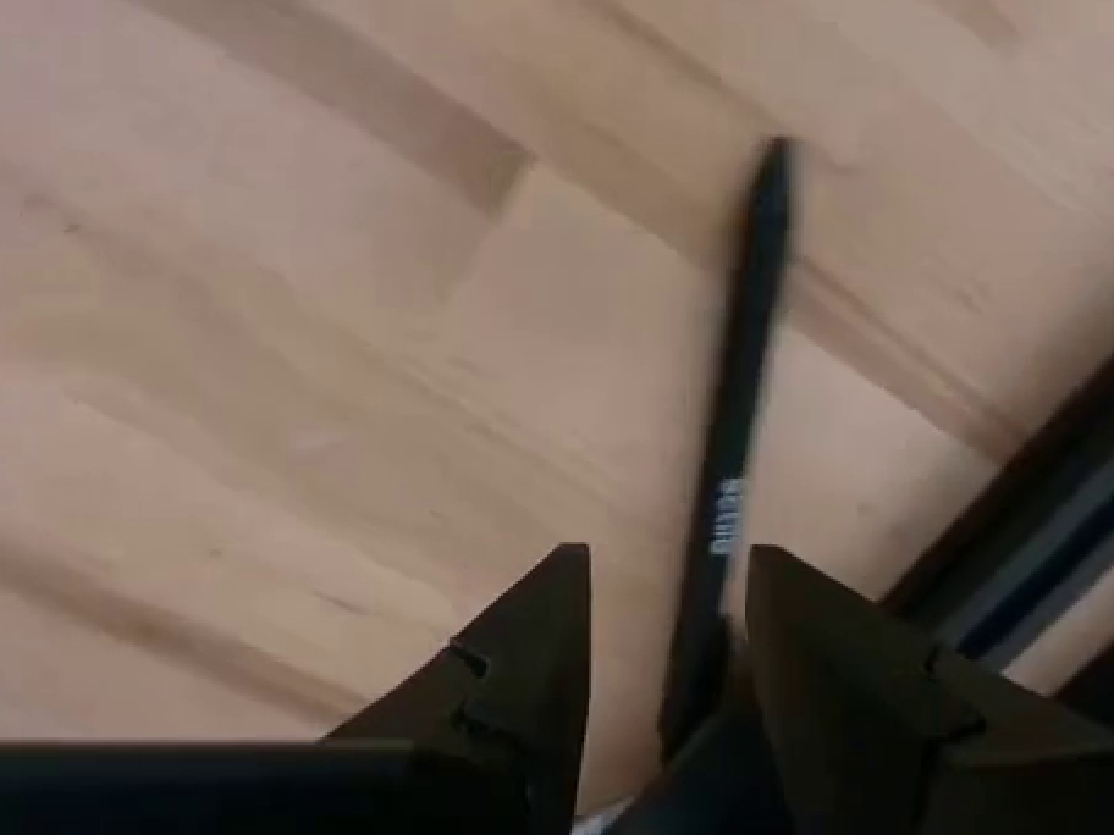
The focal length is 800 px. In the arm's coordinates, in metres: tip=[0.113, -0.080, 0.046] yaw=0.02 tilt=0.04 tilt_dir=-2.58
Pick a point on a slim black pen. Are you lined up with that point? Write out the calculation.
Slim black pen: at (726, 521)
Going straight down, the gripper lands at: (660, 422)
Offset right in the picture ≈ 0.015 m
Offset up in the picture ≈ -0.021 m
Picture right, in the arm's axes = (cos(yaw), sin(yaw)) = (cos(0.02), sin(0.02)) = (1.000, 0.020)
Picture up, in the arm's axes = (-sin(yaw), cos(yaw)) = (-0.020, 1.000)
Move = offset right * picture right + offset up * picture up = 0.015 * (1.000, 0.020) + (-0.021) * (-0.020, 1.000) = (0.015, -0.021) m
Goal = tip + move = (0.113, -0.080) + (0.015, -0.021) = (0.128, -0.101) m
Length of the move = sqrt(0.015^2 + (-0.021)^2) = 0.026 m
Lined up (within 0.02 m)? 0.026 >= 0.02, so no
